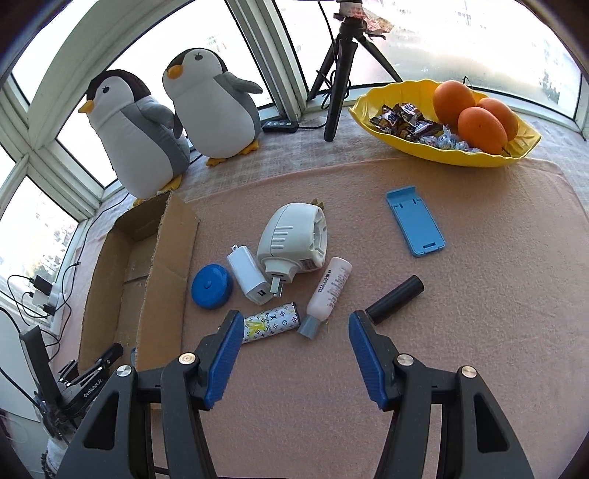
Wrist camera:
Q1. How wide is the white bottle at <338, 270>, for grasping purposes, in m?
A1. 0.019 m

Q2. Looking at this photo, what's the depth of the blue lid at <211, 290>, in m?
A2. 0.223 m

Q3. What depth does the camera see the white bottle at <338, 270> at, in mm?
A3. 187 mm

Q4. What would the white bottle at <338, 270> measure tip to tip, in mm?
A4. 71 mm

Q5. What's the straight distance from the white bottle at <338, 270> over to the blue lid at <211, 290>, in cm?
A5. 13.0 cm

